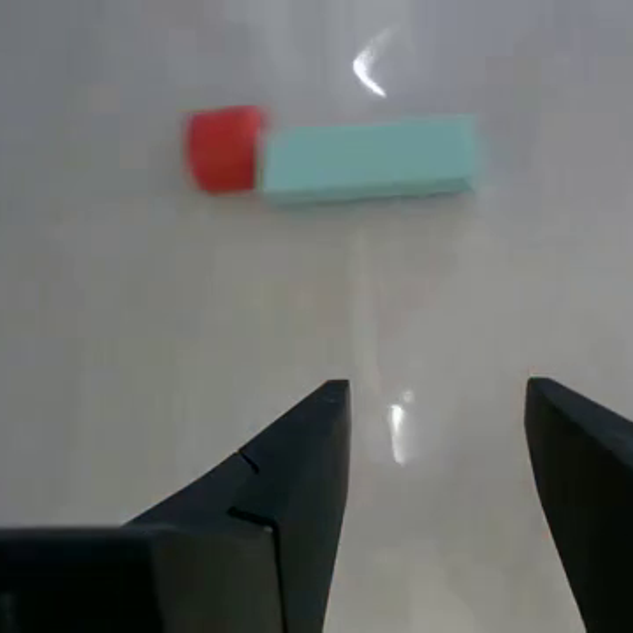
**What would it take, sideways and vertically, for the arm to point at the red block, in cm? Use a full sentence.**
In the wrist camera view, aligning the jaws with the red block takes a move of 8.6 centimetres left and 4.3 centimetres up.

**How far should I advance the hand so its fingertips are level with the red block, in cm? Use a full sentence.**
The forward offset of the red block from the gripper's fingertips along the gripper's axis is 15.9 centimetres.

